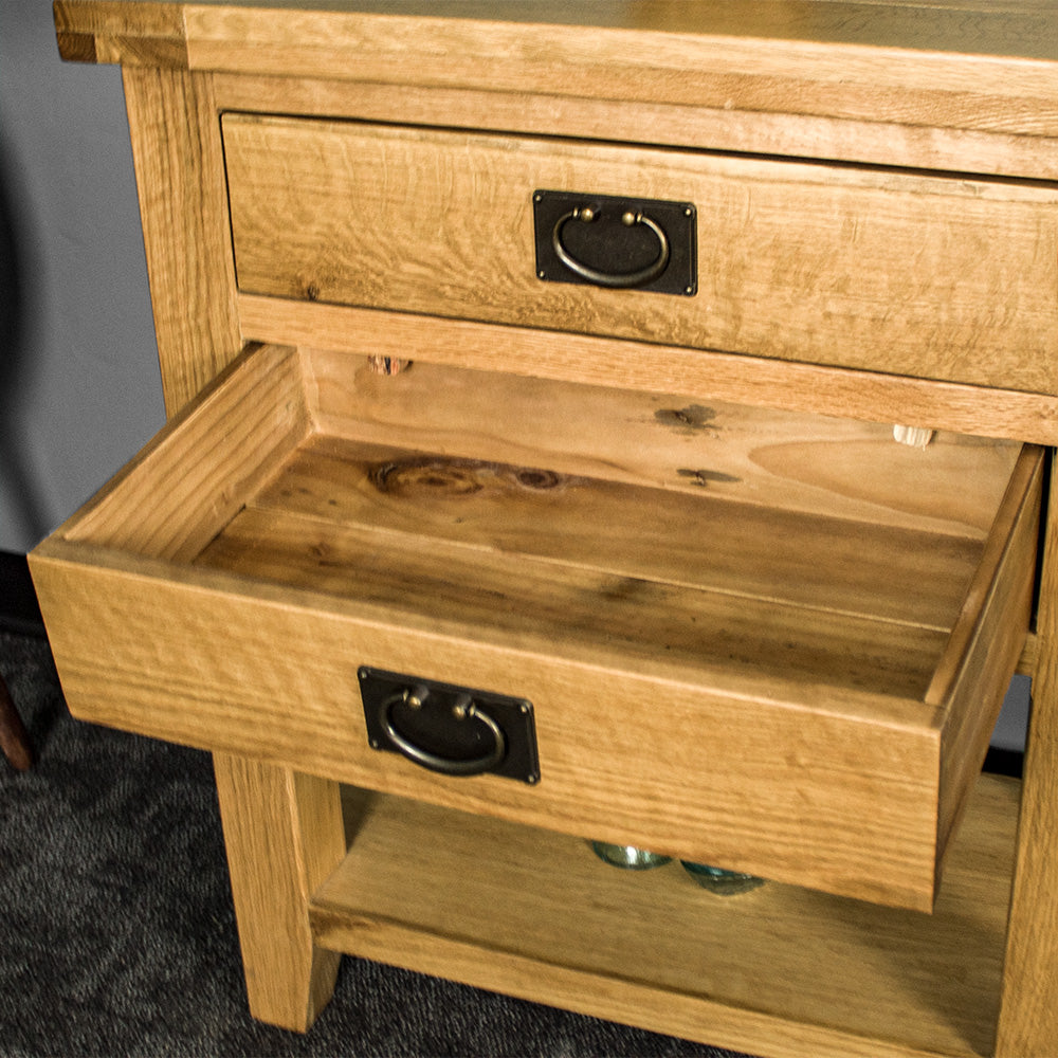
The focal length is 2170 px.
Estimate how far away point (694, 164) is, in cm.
116.5
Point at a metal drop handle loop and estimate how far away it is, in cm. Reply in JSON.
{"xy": [436, 758], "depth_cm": 116.8}
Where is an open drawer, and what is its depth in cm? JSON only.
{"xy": [571, 598], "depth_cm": 127.1}
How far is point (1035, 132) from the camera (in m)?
1.094
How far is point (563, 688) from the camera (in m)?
1.102
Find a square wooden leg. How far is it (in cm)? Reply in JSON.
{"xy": [279, 882], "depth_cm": 147.3}
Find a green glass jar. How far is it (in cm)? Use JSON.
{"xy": [721, 879], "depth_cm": 147.7}
